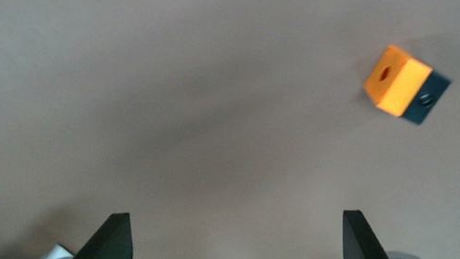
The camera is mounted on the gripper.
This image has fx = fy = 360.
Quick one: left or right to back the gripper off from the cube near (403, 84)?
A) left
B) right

A) left

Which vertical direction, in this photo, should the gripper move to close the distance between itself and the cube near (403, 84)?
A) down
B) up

B) up

